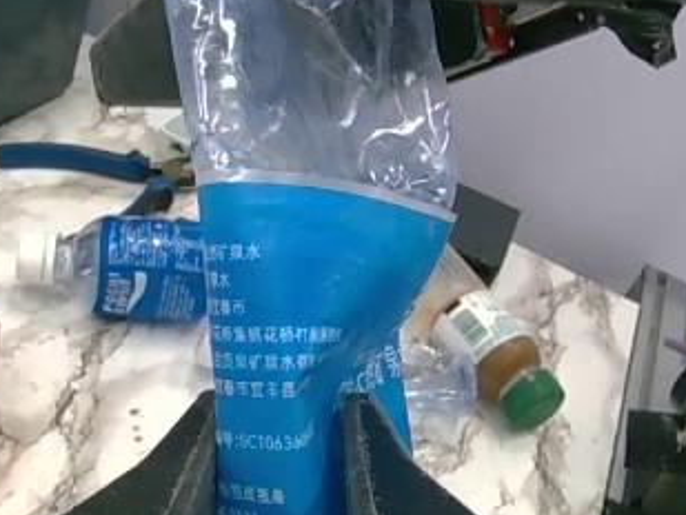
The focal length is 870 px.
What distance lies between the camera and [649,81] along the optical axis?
70.7 cm

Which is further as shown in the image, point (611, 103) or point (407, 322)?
point (611, 103)

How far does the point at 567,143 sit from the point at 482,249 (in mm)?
135

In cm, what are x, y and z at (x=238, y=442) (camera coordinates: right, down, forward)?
(-1.4, 2.6, 11.8)

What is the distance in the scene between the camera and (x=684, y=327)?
0.742 metres

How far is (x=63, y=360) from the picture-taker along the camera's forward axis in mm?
501

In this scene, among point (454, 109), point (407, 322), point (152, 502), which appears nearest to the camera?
point (152, 502)

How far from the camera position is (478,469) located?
53.7cm

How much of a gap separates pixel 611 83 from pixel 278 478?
0.668 metres

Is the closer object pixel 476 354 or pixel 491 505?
pixel 491 505

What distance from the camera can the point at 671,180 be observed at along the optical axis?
740 mm

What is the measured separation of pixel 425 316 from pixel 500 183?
0.220 metres

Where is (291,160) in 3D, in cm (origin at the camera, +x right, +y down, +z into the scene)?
(-0.8, -1.4, 12.9)

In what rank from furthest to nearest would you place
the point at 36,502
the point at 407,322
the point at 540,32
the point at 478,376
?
the point at 407,322 → the point at 478,376 → the point at 36,502 → the point at 540,32

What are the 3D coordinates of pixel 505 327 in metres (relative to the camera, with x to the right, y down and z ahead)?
(0.107, 0.046, 0.575)

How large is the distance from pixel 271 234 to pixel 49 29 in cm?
58.4

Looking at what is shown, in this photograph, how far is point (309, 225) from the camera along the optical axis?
126 millimetres

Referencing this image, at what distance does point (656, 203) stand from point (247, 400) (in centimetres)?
69.4

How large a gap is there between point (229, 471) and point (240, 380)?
2.0cm

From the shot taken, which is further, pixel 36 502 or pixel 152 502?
pixel 36 502

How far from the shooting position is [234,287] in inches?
4.94

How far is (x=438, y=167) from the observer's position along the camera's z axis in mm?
139

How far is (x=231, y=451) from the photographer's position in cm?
11.9
